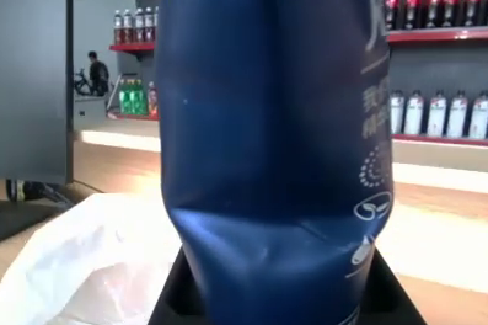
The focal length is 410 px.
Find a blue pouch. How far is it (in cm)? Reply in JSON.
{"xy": [273, 52], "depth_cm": 4.6}
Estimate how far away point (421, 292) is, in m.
0.52
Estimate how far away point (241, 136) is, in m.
0.05
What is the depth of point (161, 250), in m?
0.51
